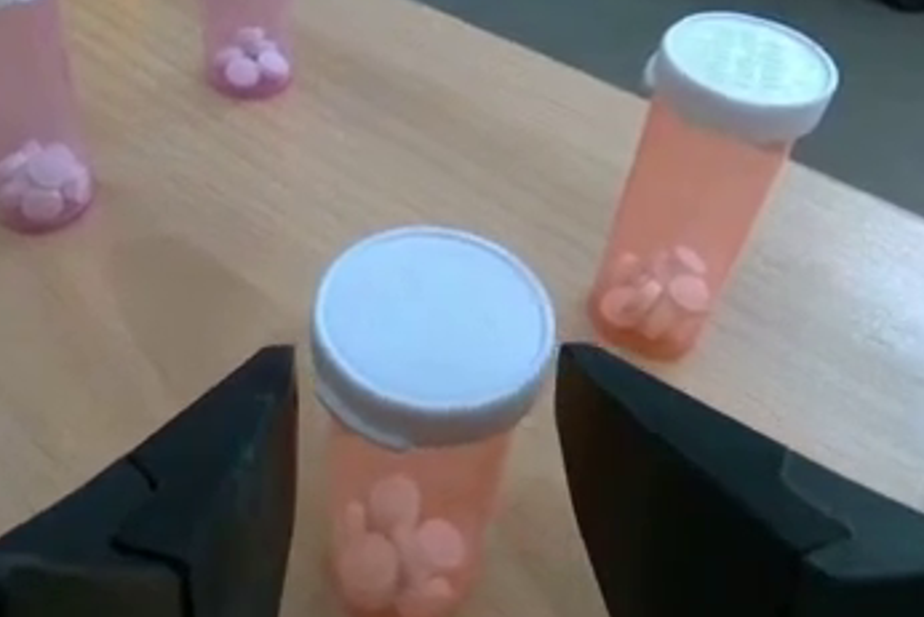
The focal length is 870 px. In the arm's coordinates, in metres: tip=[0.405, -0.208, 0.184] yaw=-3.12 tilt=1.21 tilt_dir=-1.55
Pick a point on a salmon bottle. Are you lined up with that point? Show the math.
Salmon bottle: at (420, 428)
Where the gripper would land if it went straight down: (441, 375)
Error right in the image ≈ -0.004 m
Error up in the image ≈ -0.018 m
Image right, in the arm's axes = (cos(yaw), sin(yaw)) = (cos(-3.12), sin(-3.12)) = (-1.000, -0.022)
Image up, in the arm's axes = (-sin(yaw), cos(yaw)) = (0.022, -1.000)
Move = error right × image right + error up × image up = -0.004 × (-1.000, -0.022) + (-0.018) × (0.022, -1.000) = (0.004, 0.018) m
New position = tip + move = (0.405, -0.208) + (0.004, 0.018) = (0.409, -0.190) m
Distance to move = √(0.004² + 0.018²) = 0.018 m
Lined up (within 0.02 m)? 0.018 < 0.02, so yes
